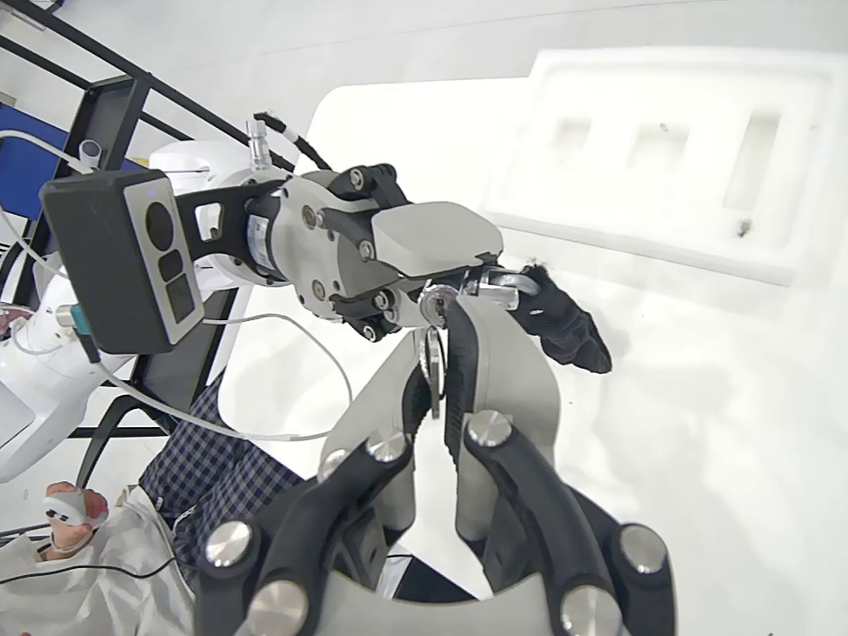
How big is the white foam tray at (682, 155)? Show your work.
Real size ≈ 29.8 cm
Edges: (526, 110), (824, 172)
Size in the image = √((824 - 526)² + (172 - 110)²) = 304 px
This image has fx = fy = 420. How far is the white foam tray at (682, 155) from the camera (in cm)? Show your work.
Depth = focal length × real size / size in the image = 420 × 29.8 / 304 = 41.2 cm
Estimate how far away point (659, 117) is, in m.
0.406
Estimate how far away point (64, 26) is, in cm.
66.9
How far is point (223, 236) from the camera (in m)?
0.239
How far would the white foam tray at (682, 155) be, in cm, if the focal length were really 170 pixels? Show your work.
Depth = focal length × real size / size in the image = 170 × 29.8 / 304 = 16.7 cm
